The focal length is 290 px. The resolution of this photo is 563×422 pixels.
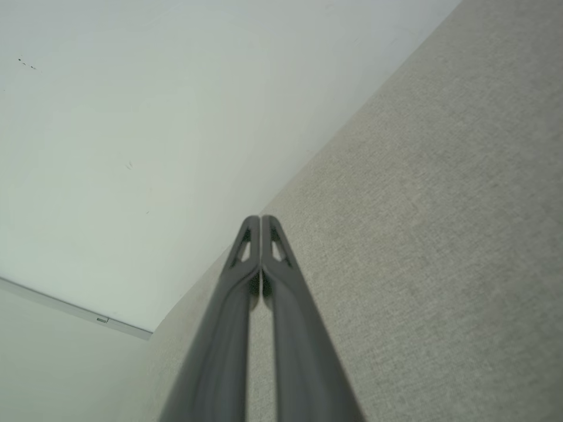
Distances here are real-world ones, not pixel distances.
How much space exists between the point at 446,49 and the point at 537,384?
302 mm

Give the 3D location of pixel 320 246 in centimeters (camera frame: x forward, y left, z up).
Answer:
(29.5, -3.9, -3.6)

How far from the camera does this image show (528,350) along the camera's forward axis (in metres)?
0.135

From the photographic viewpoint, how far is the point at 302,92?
1.822 ft

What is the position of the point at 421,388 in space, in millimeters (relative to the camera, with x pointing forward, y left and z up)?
(160, -76, -97)

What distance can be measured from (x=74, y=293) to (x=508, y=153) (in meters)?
1.119

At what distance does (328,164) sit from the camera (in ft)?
1.226

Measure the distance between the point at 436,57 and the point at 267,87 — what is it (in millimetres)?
314

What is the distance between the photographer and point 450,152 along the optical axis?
0.736ft

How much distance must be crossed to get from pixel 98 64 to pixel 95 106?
3.34 inches

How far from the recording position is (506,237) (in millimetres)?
165

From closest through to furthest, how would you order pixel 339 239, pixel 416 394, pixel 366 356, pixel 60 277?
pixel 416 394, pixel 366 356, pixel 339 239, pixel 60 277

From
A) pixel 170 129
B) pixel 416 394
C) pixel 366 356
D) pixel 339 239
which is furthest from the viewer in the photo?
pixel 170 129

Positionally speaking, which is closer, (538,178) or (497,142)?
(538,178)

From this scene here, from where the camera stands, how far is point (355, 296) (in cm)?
22.4

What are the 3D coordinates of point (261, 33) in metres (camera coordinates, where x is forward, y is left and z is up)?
(0.495, 0.035, 0.313)

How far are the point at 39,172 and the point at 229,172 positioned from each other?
45.5cm

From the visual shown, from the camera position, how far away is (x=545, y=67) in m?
0.197

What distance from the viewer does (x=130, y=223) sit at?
28.24 inches

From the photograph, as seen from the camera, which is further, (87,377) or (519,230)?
(87,377)

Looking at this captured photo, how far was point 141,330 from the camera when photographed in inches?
39.90

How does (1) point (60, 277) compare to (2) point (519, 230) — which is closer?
(2) point (519, 230)

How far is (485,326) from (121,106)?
25.47 inches
